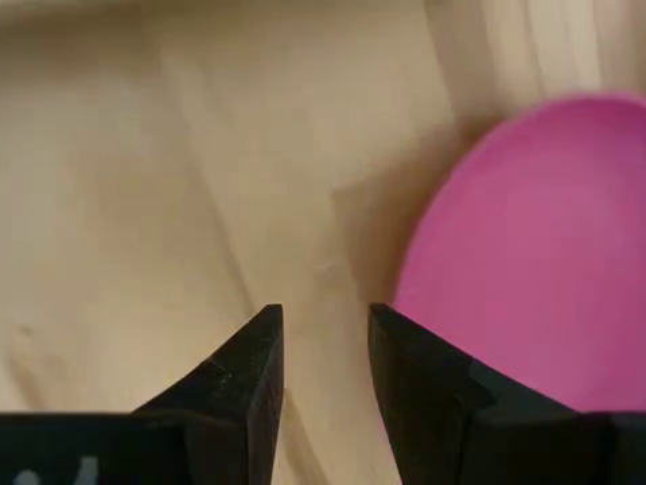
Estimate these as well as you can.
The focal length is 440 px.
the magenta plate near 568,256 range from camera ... 23.2 cm
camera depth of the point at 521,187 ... 21.5 cm
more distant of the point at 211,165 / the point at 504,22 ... the point at 504,22
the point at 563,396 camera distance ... 24.4 cm
